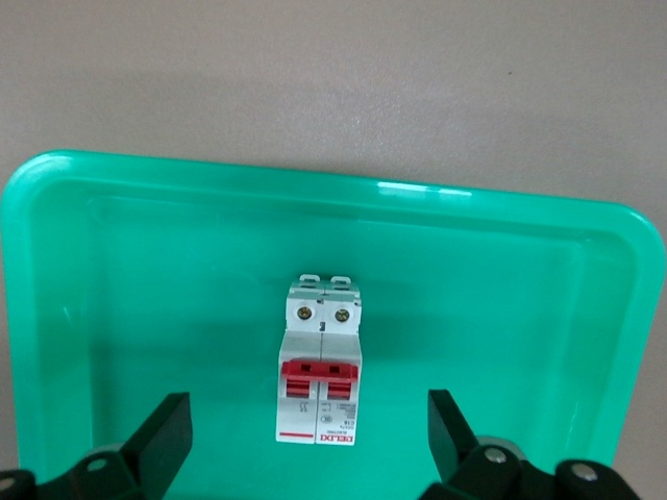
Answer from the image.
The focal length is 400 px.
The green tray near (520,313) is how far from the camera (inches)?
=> 9.2 in
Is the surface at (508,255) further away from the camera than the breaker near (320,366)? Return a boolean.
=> true
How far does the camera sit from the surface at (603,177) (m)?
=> 0.218 m
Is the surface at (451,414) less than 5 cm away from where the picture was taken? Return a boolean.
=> false
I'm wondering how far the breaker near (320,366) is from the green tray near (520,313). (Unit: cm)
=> 13.2 cm
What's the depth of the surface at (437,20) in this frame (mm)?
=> 200 mm
